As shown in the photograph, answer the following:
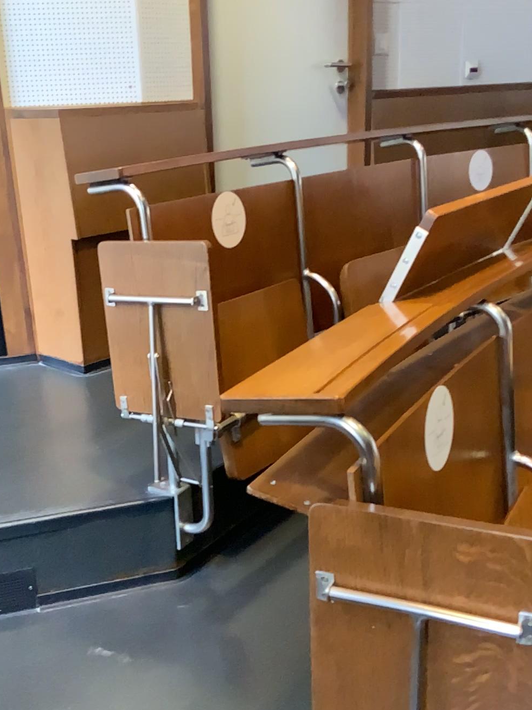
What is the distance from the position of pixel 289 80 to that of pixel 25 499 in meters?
2.32

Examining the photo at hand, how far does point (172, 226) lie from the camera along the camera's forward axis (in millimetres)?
2072

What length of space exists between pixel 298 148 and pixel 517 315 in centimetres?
206

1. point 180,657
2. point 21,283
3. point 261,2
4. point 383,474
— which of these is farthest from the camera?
point 261,2

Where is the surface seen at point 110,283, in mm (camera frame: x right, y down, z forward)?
(-352, -163, 1954)

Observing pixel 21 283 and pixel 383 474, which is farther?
pixel 21 283

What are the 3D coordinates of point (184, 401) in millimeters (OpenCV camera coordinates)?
(-184, 104, 1931)

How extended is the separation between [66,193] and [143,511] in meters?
1.27

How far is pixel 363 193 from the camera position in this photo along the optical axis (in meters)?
2.74

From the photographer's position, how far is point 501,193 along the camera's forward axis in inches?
72.2

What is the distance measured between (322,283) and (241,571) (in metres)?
0.79

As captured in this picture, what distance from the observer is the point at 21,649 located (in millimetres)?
1862

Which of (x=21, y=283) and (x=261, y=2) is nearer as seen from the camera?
(x=21, y=283)

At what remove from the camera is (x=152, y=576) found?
212 centimetres

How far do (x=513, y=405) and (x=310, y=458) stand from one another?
0.80 metres

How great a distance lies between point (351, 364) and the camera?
1.23 meters

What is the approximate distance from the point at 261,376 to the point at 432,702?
48 cm

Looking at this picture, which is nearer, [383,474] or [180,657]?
[383,474]

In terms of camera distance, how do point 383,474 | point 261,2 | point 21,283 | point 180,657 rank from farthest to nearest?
point 261,2 > point 21,283 > point 180,657 > point 383,474

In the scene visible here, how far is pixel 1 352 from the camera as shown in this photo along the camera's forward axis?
315 cm

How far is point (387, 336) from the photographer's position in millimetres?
1340

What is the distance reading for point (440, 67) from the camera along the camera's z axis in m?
4.17

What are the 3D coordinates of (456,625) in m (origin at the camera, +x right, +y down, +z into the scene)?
(0.23, 0.33, 1.06)
